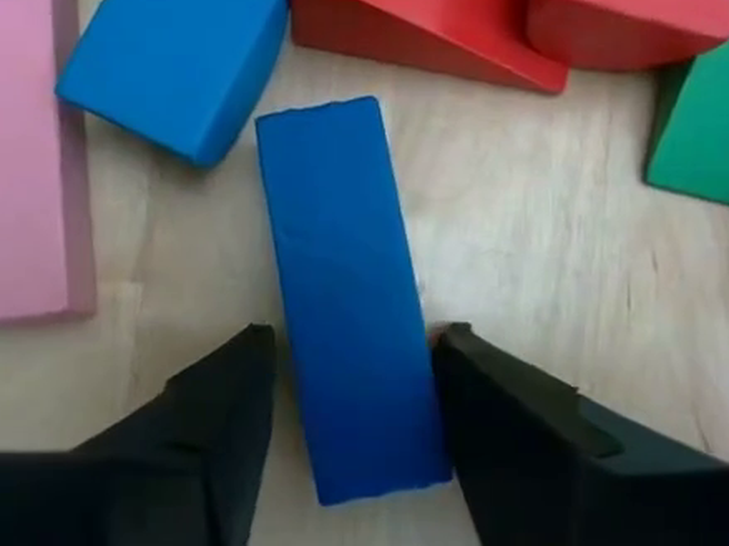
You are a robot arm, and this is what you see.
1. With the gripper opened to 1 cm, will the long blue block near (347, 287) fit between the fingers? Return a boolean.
False
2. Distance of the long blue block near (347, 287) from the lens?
About 9.6 cm from the camera.
